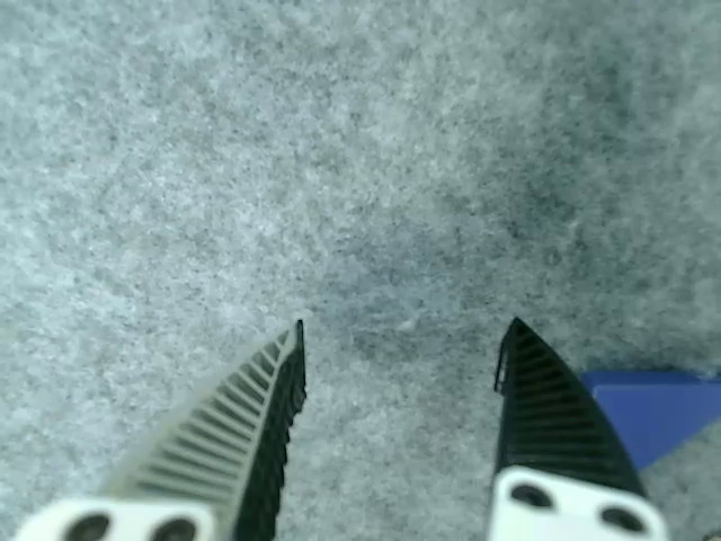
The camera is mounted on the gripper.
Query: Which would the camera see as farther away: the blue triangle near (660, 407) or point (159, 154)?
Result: The blue triangle near (660, 407) lies farther out.
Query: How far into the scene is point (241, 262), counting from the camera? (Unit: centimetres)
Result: Estimated at 12.9 centimetres.
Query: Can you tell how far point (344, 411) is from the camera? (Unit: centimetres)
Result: Approximately 14.6 centimetres.
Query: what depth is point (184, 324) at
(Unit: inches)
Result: 5.3 inches, roughly.
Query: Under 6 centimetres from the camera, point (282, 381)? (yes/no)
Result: no
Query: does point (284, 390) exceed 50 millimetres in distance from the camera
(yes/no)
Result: yes
